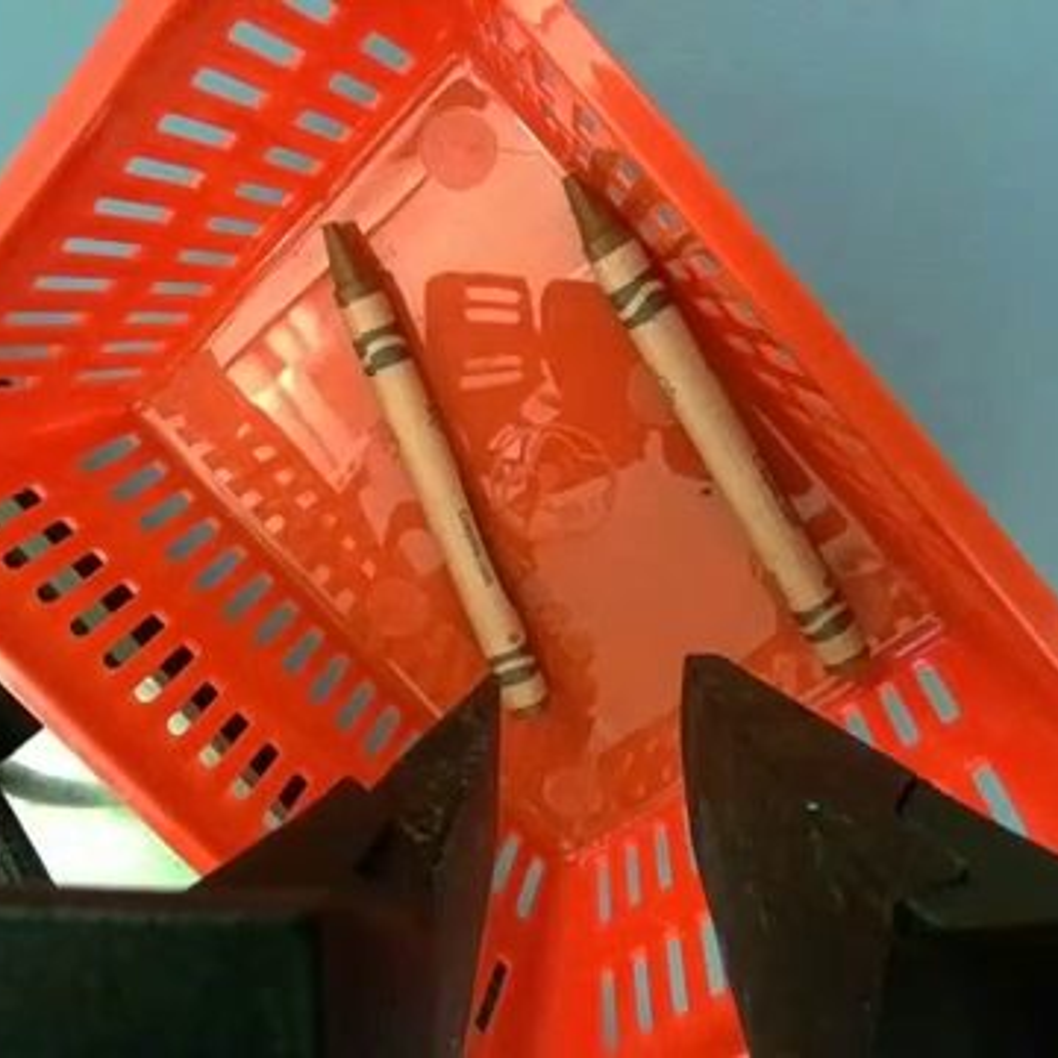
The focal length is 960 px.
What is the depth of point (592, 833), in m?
0.189
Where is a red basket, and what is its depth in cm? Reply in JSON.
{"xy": [107, 465], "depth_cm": 16.6}
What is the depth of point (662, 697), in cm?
17.7
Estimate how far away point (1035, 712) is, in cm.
13.2
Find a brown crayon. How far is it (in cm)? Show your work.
Location: (618, 254)
Edge pixels: (570, 176), (855, 667)
Apparent span = √((855 − 570)² + (667 − 176)²) = 568 px
Real span ≈ 9.2 cm
Distance from the camera = focal length × real span ÷ apparent span = 960 × 9.2 ÷ 568 = 15.5 cm
